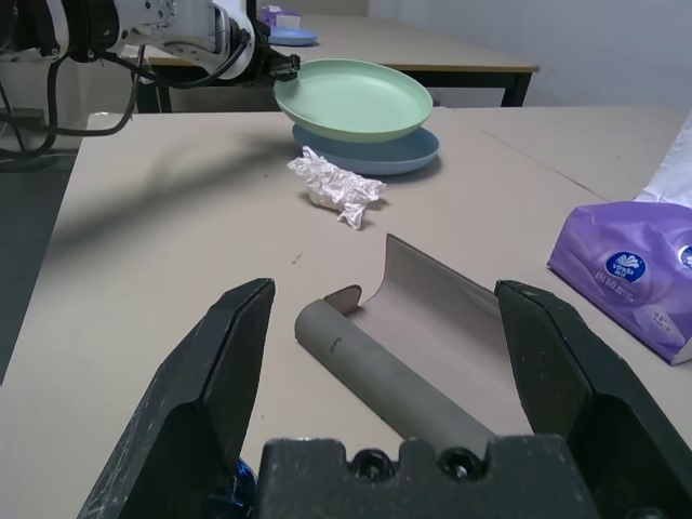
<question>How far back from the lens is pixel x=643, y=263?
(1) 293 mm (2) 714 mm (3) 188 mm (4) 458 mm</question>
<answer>1</answer>
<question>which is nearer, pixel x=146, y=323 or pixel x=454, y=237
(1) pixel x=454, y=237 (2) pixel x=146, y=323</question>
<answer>2</answer>
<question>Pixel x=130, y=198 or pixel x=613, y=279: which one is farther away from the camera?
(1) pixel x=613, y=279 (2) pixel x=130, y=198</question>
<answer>2</answer>
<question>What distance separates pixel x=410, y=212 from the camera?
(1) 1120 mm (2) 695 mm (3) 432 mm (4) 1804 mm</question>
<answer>3</answer>
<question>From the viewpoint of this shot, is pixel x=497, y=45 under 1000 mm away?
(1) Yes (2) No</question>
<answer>2</answer>
